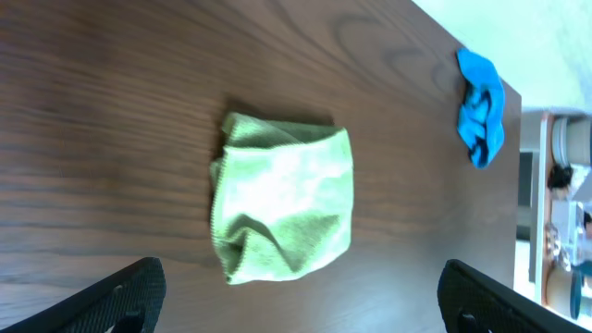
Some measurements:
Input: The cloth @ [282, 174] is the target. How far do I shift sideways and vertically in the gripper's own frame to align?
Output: The gripper should go 1.2 centimetres to the left and 4.0 centimetres down.
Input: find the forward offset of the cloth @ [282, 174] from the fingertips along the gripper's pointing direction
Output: Still 14.4 centimetres.
